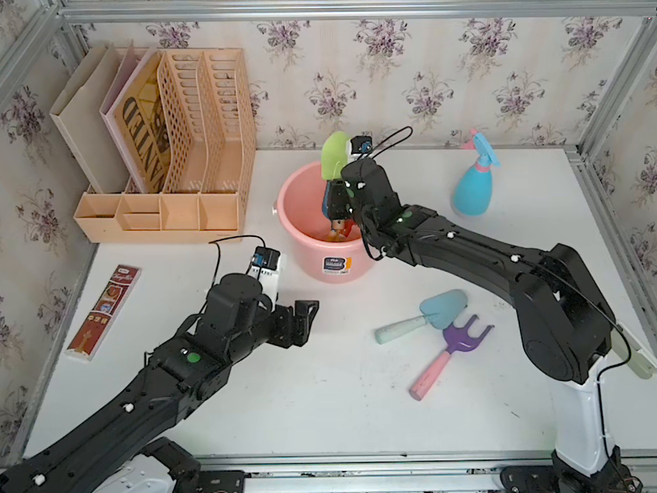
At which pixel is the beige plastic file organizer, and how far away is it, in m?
(205, 128), 1.079 m
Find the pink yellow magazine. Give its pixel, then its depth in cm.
(134, 110), 94.0 cm
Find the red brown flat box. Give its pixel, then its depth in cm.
(116, 291), 95.8 cm
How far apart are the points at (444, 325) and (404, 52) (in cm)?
59.0
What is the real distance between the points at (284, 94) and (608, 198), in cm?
83.6
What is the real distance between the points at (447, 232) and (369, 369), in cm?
37.4
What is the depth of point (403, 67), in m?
1.111
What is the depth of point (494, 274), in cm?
56.6
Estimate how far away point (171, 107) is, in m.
1.074
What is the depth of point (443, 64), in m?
1.105
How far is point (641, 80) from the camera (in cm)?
107.9
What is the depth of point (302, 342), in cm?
73.0
